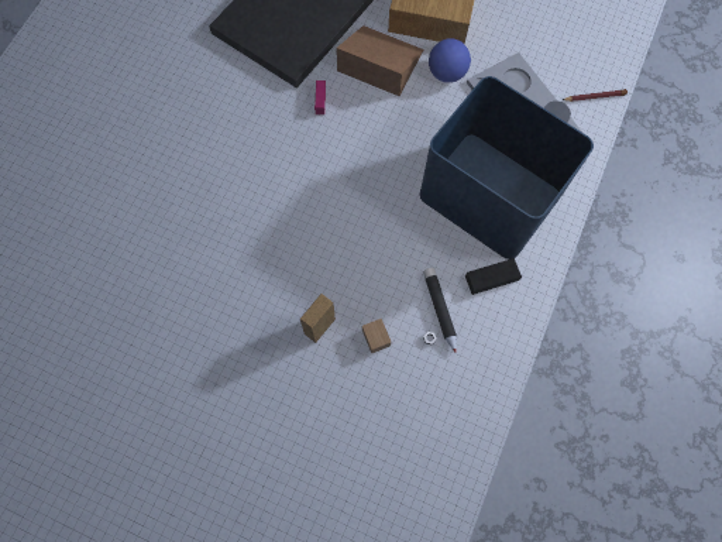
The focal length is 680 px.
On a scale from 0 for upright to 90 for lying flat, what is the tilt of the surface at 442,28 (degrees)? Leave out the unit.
0
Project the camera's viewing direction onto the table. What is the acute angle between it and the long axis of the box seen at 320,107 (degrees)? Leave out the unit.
0
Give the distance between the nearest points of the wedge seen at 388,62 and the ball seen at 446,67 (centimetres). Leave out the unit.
2.1
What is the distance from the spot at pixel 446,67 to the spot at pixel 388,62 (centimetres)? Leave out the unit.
9.0
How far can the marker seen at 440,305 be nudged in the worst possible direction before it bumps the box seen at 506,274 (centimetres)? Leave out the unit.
4.1
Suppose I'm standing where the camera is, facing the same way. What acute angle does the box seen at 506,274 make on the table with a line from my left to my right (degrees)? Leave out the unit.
17
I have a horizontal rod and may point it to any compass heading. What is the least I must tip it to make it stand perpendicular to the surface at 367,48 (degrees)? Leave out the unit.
59
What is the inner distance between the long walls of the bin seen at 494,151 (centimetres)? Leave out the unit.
14.0
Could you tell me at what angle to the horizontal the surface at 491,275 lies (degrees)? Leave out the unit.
1
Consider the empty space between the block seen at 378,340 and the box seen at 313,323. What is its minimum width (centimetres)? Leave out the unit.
4.1
